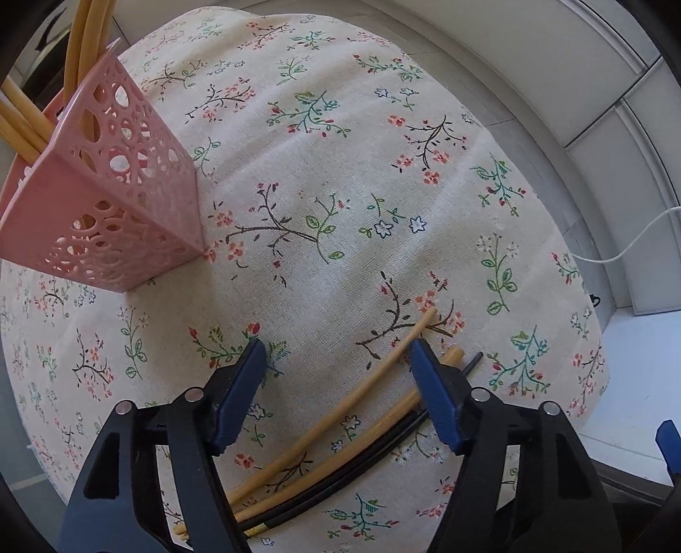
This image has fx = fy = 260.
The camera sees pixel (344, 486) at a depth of four inches.
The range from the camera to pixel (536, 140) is seventeen inches.
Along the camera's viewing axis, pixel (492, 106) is eighteen inches out.
